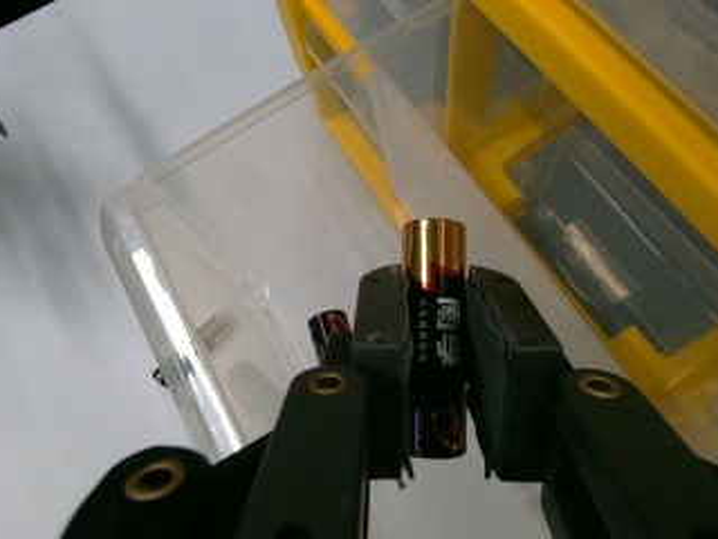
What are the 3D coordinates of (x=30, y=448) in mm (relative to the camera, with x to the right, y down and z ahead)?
(-198, 108, 305)

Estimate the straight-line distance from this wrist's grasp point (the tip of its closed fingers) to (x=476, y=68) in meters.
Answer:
0.082

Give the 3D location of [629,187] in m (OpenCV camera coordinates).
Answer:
(0.110, -0.033, 0.191)

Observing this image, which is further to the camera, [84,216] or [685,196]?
[84,216]

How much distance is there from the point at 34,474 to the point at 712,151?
0.363 m

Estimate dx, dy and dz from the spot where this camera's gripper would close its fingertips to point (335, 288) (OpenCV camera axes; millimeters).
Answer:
(-29, 5, 194)

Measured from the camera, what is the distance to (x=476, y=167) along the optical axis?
0.194 metres

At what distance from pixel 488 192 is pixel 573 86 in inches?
3.68

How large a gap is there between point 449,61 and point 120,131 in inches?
12.52

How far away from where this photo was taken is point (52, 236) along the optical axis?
13.98 inches

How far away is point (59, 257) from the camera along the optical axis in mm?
349

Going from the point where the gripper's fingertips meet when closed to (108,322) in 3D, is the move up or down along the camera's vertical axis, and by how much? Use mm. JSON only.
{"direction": "down", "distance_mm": 28}

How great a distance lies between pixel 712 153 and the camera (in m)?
0.083

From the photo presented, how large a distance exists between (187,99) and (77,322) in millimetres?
181

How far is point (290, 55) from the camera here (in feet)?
1.263

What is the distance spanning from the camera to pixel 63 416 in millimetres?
309

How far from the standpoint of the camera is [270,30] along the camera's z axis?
0.397 meters

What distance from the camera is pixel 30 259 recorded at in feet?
1.150

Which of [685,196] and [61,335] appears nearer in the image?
[685,196]

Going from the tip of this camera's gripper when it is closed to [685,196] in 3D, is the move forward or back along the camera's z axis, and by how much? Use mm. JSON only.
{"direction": "back", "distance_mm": 24}

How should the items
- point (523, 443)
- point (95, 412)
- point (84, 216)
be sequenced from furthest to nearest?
point (84, 216) > point (95, 412) > point (523, 443)

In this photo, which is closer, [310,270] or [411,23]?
[411,23]

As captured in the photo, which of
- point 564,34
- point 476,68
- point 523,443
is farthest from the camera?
point 476,68

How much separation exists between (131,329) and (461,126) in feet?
0.827

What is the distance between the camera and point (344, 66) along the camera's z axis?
119 mm

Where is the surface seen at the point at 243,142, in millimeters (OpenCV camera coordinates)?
(-30, -33, 127)
